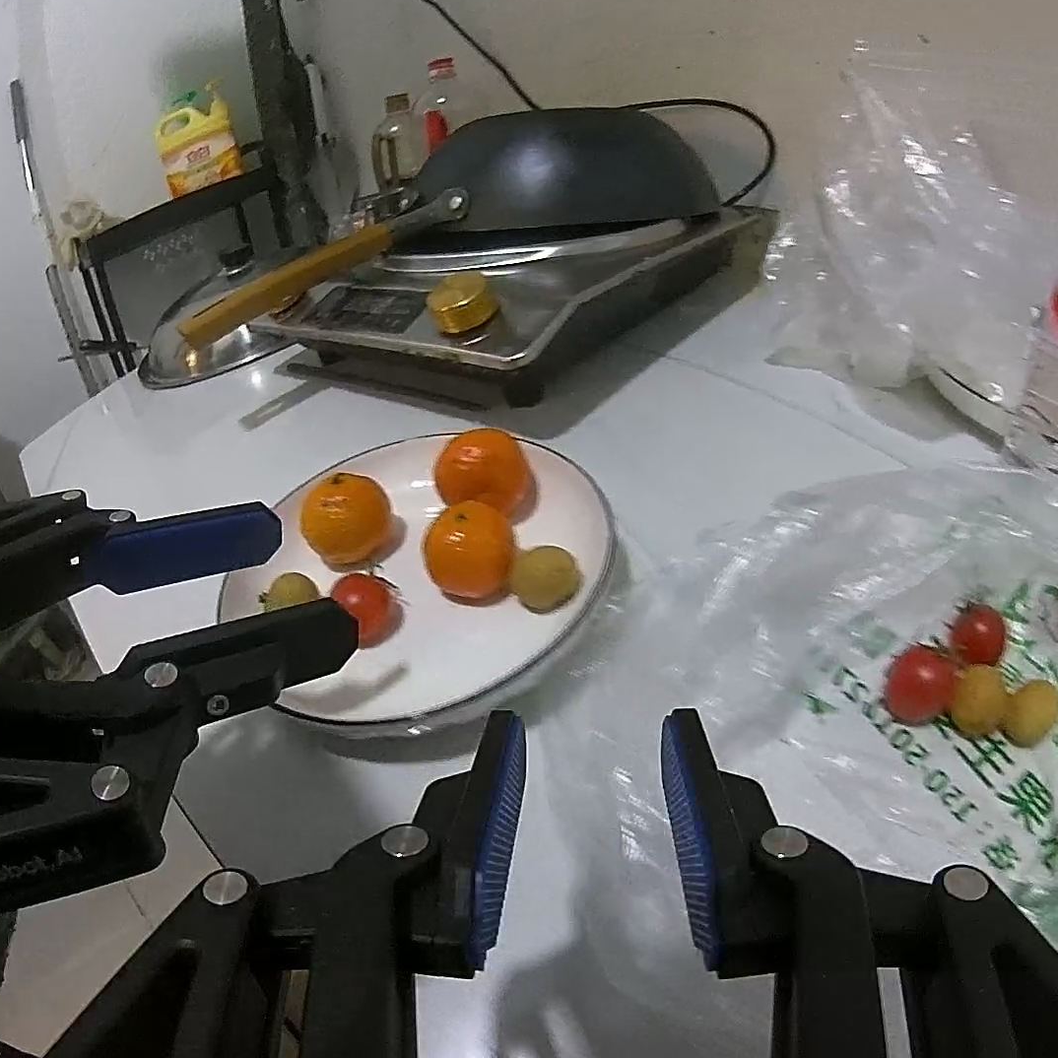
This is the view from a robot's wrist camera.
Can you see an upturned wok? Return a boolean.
True

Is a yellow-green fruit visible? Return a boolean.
True

